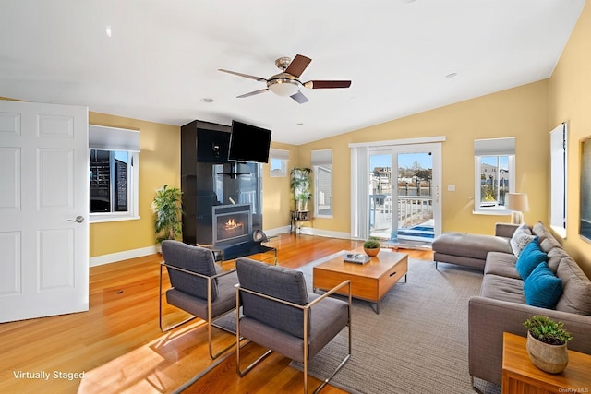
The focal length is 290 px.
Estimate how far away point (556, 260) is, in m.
2.425
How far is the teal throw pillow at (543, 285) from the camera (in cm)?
196.7
